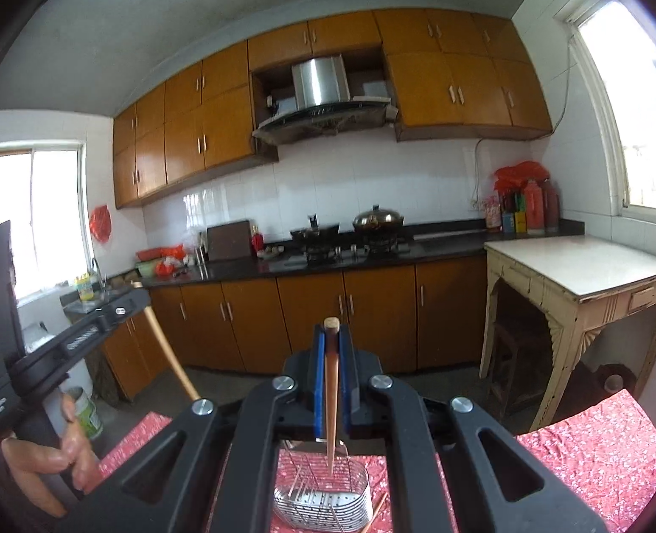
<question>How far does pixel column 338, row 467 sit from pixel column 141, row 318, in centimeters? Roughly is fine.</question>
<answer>181</answer>
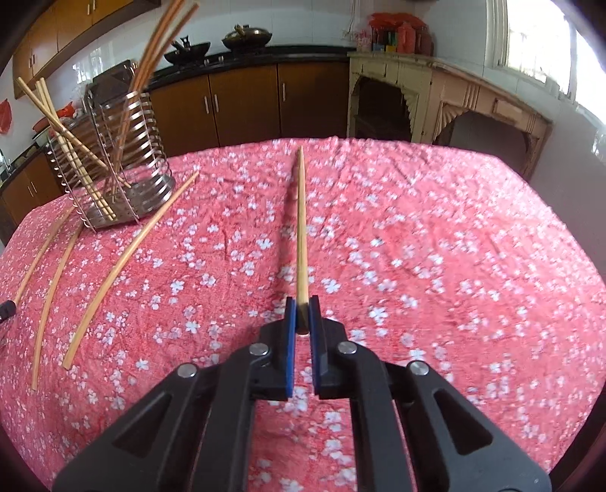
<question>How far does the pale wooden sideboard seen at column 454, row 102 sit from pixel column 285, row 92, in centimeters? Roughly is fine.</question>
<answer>89</answer>
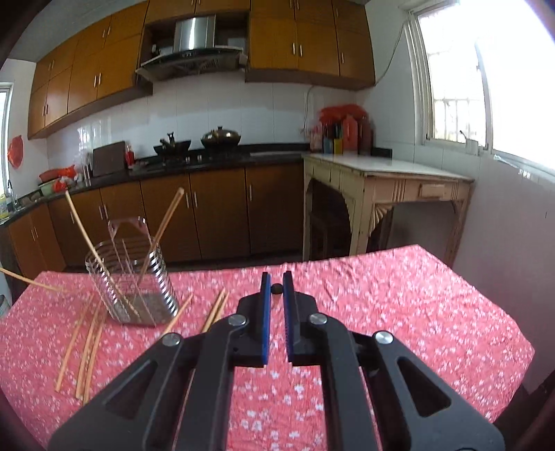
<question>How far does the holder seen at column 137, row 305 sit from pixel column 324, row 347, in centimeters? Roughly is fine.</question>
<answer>35</answer>
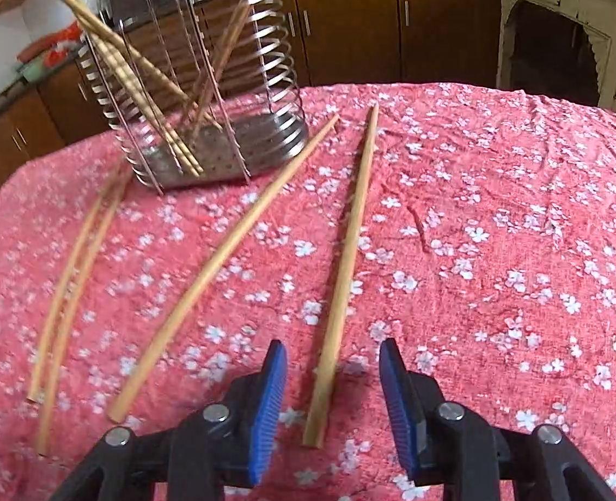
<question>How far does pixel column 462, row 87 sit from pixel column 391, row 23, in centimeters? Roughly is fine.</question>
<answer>99</answer>
